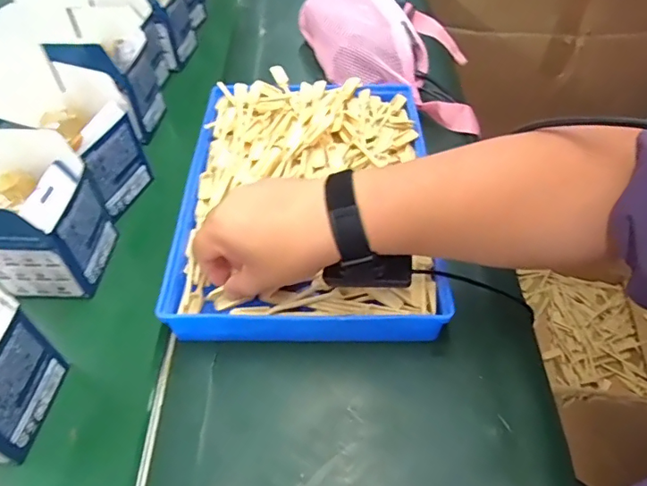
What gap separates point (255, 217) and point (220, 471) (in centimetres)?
18.0

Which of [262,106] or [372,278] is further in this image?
[262,106]

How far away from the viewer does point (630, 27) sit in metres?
1.08

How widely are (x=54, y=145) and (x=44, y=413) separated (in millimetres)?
217

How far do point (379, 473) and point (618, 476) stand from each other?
34.3 centimetres

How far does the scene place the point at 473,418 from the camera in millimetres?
377

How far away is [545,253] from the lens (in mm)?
346

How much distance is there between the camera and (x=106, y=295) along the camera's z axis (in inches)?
19.81

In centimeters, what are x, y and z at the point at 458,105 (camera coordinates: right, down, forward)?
(15.5, -15.7, 57.4)

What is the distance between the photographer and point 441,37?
729 millimetres

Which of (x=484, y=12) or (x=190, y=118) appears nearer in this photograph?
(x=190, y=118)

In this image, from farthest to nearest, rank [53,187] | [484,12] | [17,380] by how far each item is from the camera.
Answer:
[484,12] > [53,187] > [17,380]

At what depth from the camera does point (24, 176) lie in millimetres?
426

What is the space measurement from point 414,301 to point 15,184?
0.35 m

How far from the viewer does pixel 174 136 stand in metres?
0.64

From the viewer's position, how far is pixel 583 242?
0.33 metres

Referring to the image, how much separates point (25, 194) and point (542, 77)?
973mm

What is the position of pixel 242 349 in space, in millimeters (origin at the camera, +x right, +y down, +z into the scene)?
(-66, 87, 410)

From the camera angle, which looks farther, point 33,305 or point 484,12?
point 484,12

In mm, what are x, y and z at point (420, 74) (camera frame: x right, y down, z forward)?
(119, -207, 617)

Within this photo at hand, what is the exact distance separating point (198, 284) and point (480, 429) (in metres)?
0.26

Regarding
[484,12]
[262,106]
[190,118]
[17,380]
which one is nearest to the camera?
[17,380]

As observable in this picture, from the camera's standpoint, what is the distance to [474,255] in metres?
0.37
